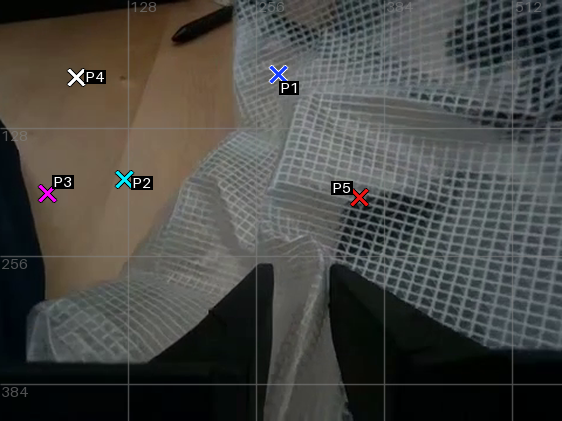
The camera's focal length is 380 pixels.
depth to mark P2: 178 mm
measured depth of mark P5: 150 mm
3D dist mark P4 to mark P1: 127 mm
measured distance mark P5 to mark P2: 110 mm
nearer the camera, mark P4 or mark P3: Mark P3
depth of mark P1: 218 mm
